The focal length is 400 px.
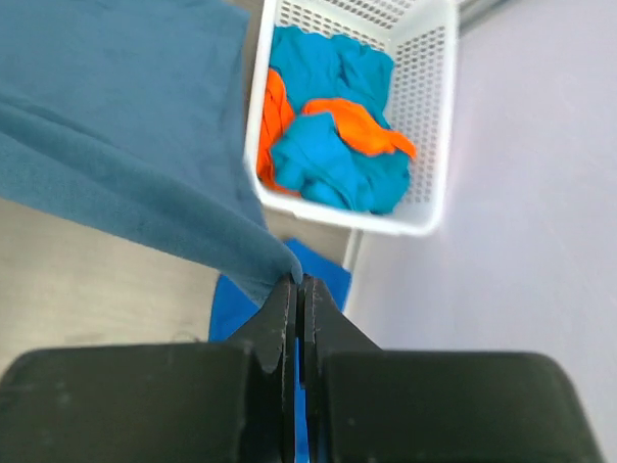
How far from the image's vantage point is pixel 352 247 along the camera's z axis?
56.6 centimetres

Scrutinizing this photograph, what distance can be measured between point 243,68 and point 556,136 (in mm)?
348

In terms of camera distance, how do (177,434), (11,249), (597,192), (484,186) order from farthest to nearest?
(484,186), (11,249), (597,192), (177,434)

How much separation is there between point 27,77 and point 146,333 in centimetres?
27.6

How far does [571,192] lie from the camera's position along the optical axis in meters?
0.37

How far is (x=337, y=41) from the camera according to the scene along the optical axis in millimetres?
550

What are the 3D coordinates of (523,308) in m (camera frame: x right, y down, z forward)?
(0.206, 0.073, 0.378)

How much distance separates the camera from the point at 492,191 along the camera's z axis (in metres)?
0.45

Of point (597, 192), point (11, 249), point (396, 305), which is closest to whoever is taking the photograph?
point (597, 192)

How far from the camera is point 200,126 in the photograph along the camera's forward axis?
1.362 ft

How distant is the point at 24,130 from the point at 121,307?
26.1cm

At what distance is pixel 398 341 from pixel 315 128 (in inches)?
11.19

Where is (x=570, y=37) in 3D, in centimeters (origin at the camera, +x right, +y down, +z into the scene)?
(27.3, -20.2, 41.3)

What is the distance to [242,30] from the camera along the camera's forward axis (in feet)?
1.58

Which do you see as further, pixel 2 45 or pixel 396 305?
pixel 396 305

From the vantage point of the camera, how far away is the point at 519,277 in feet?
1.28

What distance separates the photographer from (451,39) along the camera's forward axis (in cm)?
53.6

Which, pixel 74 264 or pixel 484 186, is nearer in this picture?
pixel 74 264

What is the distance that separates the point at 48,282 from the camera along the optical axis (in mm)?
411

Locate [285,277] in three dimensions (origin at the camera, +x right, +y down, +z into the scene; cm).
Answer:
(-0.8, 1.6, 14.0)

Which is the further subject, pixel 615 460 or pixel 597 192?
pixel 597 192

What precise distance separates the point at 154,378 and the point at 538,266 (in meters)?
0.41

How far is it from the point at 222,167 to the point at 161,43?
15.7 cm
